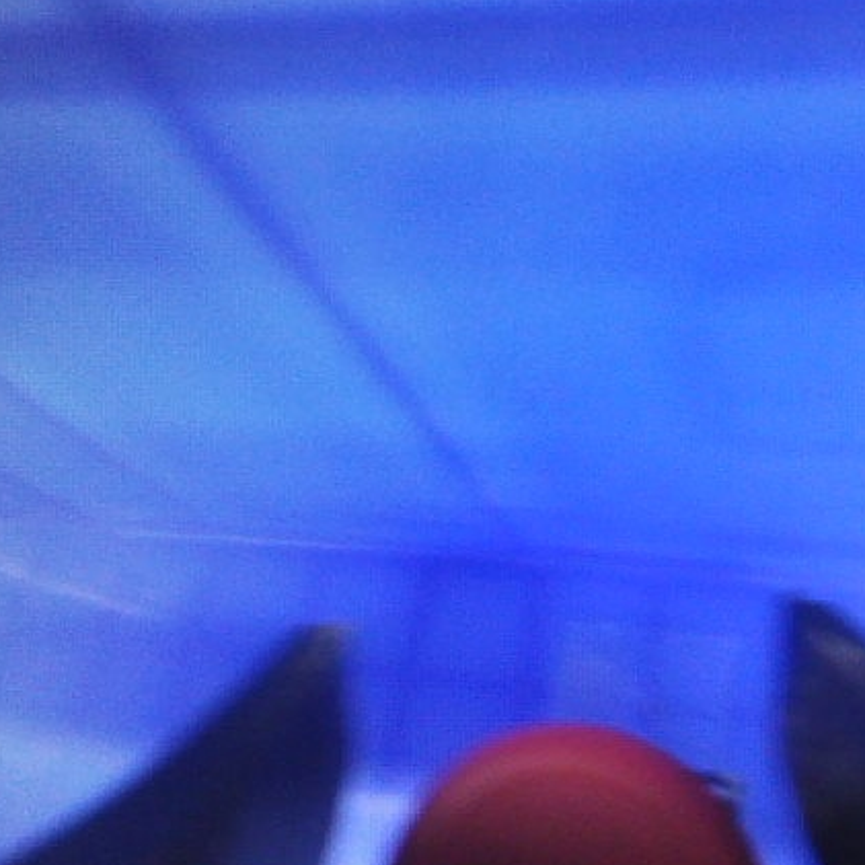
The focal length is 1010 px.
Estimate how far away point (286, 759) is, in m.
0.105
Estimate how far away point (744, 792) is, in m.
0.166
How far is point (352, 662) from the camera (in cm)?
19.0
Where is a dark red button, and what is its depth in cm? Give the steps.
Position in the image: (580, 837)
Edge pixels: (409, 825), (744, 825)
Size in pixels = 744 - 409 = 335 px
Real size ~ 3.3 cm
Depth = focal length * real size / size in pixels = 1010 * 3.3 / 335 = 9.9 cm
